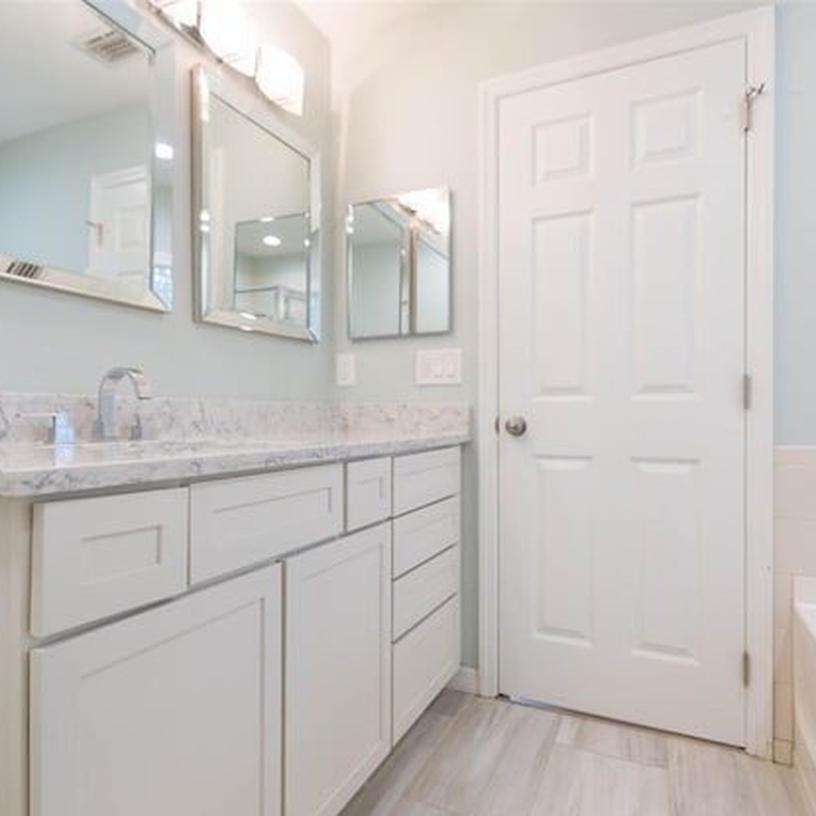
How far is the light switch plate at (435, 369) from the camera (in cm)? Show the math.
Endpoints: (415, 366), (462, 366)
True span: about 16.5 cm
Span in pixels = 462 - 415 = 47 px
Focal length: about 560 px
Distance = focal length * true span / span in pixels = 560 * 16.5 / 47 = 196.6 cm
